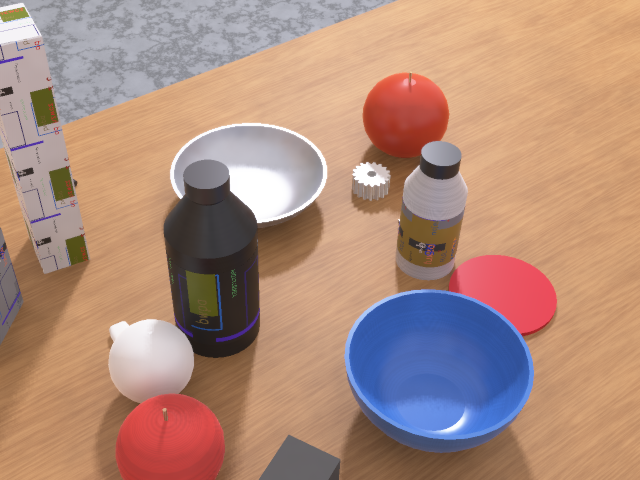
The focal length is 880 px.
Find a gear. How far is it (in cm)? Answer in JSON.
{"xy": [370, 181], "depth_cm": 77.4}
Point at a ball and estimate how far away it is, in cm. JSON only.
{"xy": [150, 360], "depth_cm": 58.0}
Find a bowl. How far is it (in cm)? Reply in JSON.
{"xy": [260, 168], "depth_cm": 80.2}
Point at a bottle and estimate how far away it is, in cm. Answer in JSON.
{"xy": [213, 263], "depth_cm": 58.0}
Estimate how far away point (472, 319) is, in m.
0.634
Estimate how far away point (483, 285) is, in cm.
70.5
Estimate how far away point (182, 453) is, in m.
0.525
